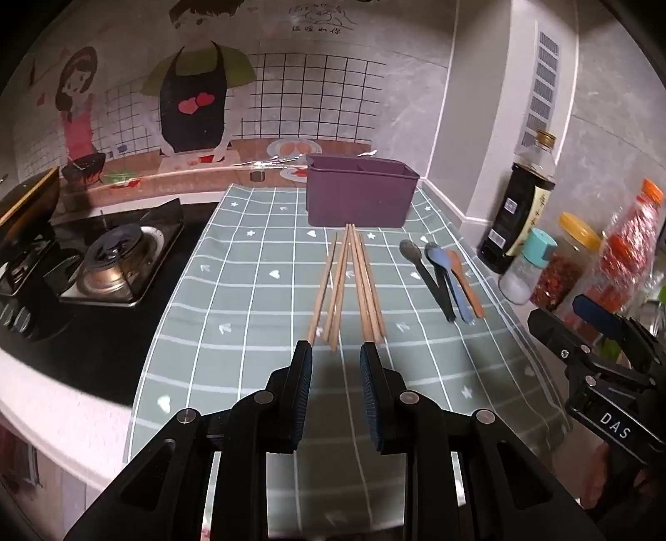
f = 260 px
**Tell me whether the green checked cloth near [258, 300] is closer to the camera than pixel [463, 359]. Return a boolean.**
false

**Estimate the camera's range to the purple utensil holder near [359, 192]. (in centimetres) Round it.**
That's 40 centimetres.

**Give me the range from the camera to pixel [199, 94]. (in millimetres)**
Depth: 370 millimetres.

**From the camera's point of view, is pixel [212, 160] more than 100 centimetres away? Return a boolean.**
false

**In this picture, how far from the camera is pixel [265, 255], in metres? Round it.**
Maybe 0.36 metres.

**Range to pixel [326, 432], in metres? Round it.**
Pixel [326, 432] sits about 0.19 metres away.

